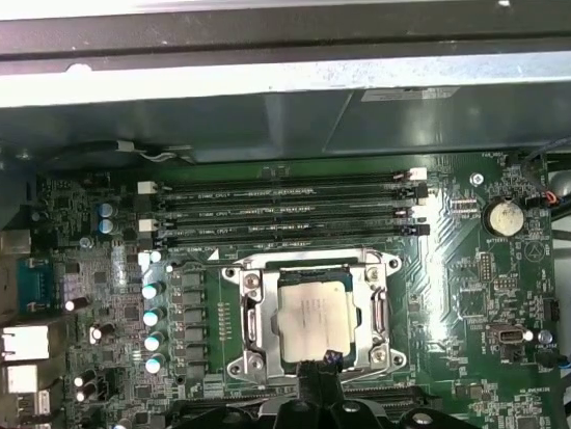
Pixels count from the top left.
Is it the case that point (413,38) lies farther from the camera than the metal-framed socket at (245,321)?
Answer:
No.
Does point (301,18) sit beyond the 5 centimetres mark from the camera?
Answer:
Yes.
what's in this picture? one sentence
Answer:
A dark gripper reaches over a green motherboard inside a metal case, with a CPU sitting in its metal-framed socket and memory slots beside it.
Along the viewing direction, how far away is the cpu at (318,319)?
Answer:
Roughly 23.0 centimetres.
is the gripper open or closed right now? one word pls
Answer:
Closed
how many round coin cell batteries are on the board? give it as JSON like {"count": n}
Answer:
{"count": 1}
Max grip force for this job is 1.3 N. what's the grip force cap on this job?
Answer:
1.3 N max
